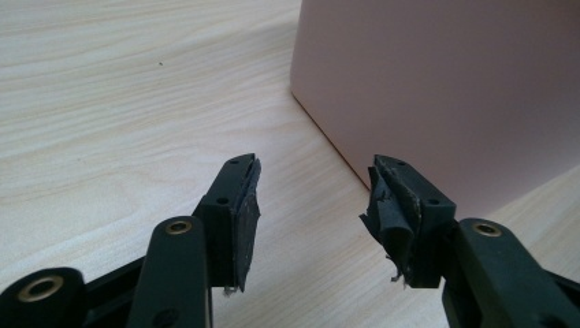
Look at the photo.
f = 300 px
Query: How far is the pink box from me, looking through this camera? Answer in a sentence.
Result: Seen from the camera, the pink box lies at a depth of 107 millimeters.
